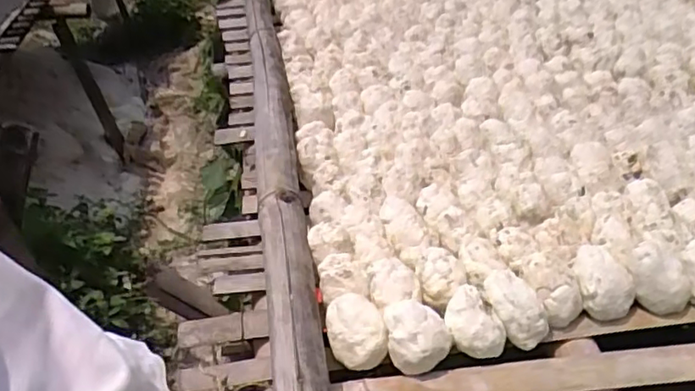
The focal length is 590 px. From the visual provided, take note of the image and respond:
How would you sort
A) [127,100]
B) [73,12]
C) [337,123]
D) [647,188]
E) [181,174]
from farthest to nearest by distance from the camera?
[127,100], [181,174], [73,12], [337,123], [647,188]

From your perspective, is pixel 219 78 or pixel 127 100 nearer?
pixel 219 78

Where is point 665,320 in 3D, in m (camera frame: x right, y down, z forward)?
(0.379, 0.149, 0.707)

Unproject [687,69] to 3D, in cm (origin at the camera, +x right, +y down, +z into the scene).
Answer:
(62.0, -22.9, 108.0)

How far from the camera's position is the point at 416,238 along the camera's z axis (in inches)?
29.77

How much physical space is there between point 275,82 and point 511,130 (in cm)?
40.1

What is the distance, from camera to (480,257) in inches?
28.41

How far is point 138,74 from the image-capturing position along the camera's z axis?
2700 millimetres

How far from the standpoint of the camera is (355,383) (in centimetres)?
65.6

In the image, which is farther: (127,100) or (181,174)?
(127,100)

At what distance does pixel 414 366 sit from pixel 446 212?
216 millimetres

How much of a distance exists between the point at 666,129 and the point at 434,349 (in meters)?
0.582

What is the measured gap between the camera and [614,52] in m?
1.131

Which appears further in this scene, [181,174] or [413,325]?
[181,174]

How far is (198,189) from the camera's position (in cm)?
205.8

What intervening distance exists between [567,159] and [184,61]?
7.228 ft

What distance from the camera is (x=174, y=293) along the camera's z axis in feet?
2.468

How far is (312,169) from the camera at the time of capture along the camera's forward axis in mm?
904

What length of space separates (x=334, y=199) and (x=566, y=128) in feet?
1.330

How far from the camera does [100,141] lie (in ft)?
7.284

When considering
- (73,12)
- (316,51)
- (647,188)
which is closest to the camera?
(647,188)

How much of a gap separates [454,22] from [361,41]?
20.6cm

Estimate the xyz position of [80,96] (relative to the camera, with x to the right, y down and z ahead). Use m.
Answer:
(-1.048, -0.387, 2.324)
